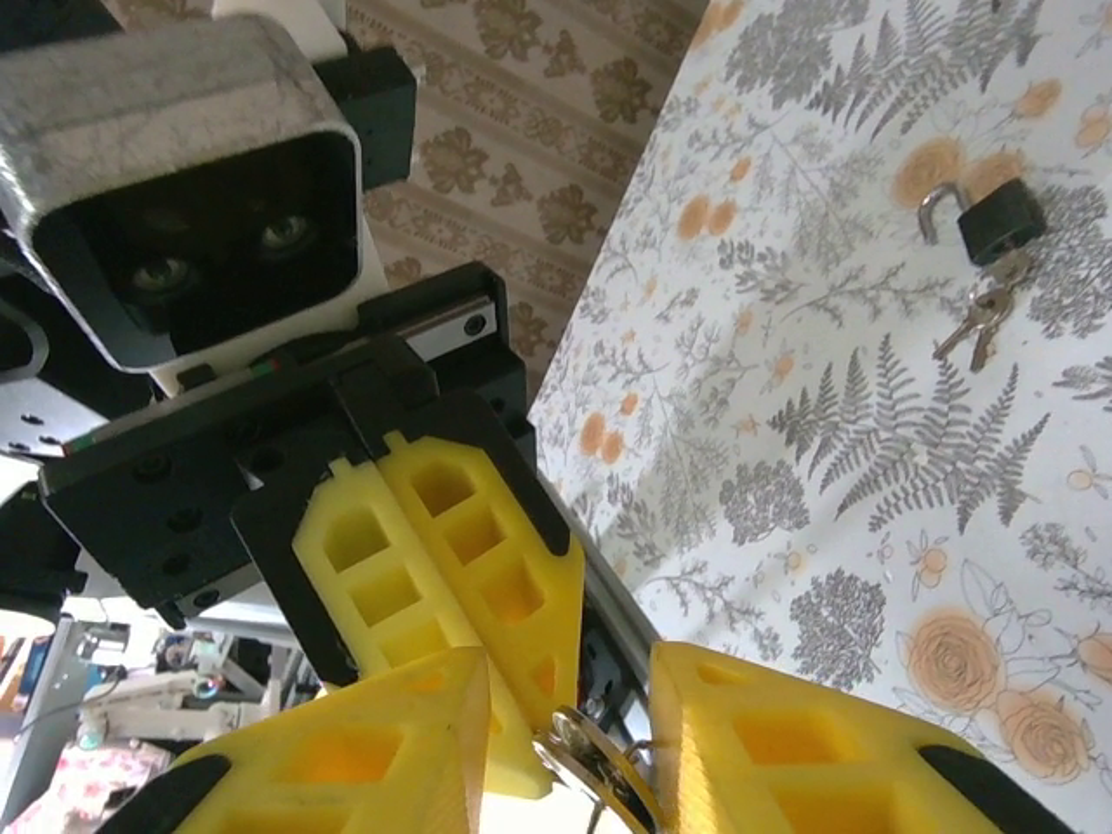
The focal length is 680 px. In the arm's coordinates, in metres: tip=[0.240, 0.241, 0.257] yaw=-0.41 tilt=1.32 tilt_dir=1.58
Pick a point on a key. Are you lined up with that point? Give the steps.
Key: pixel (991, 304)
Where the gripper would land, going straight down: right of the picture
Offset right in the picture ~ 0.002 m
Offset up in the picture ~ 0.198 m
Picture right, in the arm's axes = (cos(yaw), sin(yaw)) = (cos(-0.41), sin(-0.41)) = (0.917, -0.399)
Picture up, in the arm's axes = (-sin(yaw), cos(yaw)) = (0.399, 0.917)
Move = offset right * picture right + offset up * picture up = 0.002 * (0.917, -0.399) + 0.198 * (0.399, 0.917) = (0.081, 0.181) m
Target = tip + move = (0.240, 0.241) + (0.081, 0.181) = (0.321, 0.422) m
Length of the move = sqrt(0.081**2 + 0.181**2) = 0.198 m
Lined up (within 0.02 m)? 0.198 >= 0.02, so no
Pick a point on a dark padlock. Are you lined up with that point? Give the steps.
Dark padlock: pixel (1005, 221)
Where the gripper would land, going straight down: right of the picture
Offset right in the picture ~ 0.027 m (measured in the arm's xy plane; from this camera angle, the point appears left of the landing spot)
Offset up in the picture ~ 0.224 m
Picture right, in the arm's axes = (cos(yaw), sin(yaw)) = (cos(-0.41), sin(-0.41)) = (0.917, -0.399)
Picture up, in the arm's axes = (-sin(yaw), cos(yaw)) = (0.399, 0.917)
Move = offset right * picture right + offset up * picture up = 0.027 * (0.917, -0.399) + 0.224 * (0.399, 0.917) = (0.114, 0.195) m
Target = tip + move = (0.240, 0.241) + (0.114, 0.195) = (0.354, 0.436) m
Length of the move = sqrt(0.114**2 + 0.195**2) = 0.226 m
Lined up (within 0.02 m)? 0.226 >= 0.02, so no
